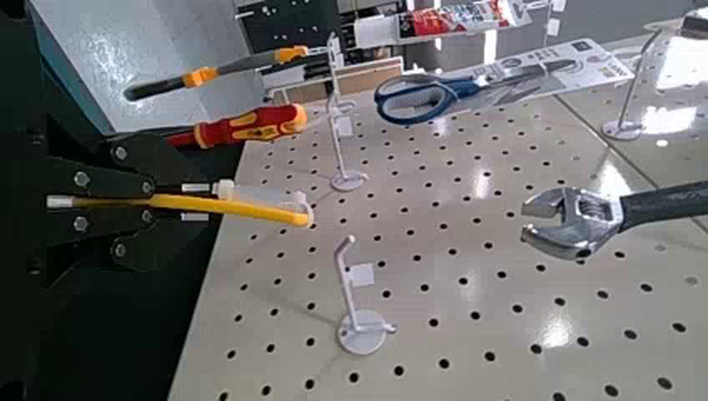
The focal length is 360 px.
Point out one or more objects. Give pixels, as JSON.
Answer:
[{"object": "yellow handle", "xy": [234, 208]}]

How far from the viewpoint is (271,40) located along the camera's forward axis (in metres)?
4.310

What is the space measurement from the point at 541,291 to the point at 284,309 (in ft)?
0.610

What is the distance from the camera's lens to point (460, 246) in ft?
0.956

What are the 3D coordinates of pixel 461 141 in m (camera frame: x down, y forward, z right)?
(-0.069, 0.400, 0.117)

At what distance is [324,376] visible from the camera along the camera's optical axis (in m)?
0.232

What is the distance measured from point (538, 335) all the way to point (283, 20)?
4641mm

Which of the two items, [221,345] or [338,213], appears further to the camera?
[338,213]

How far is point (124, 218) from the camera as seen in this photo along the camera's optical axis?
102 mm

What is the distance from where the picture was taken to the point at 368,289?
27.6 cm

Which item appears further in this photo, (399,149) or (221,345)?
(399,149)

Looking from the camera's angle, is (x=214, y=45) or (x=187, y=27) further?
(x=214, y=45)

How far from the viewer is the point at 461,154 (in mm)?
382

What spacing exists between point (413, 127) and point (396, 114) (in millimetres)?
124

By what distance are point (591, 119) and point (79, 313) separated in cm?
55.0

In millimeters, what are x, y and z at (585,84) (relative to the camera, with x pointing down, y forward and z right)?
(-96, 288, 184)

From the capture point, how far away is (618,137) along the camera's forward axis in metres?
0.357

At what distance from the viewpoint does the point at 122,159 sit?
0.103 meters
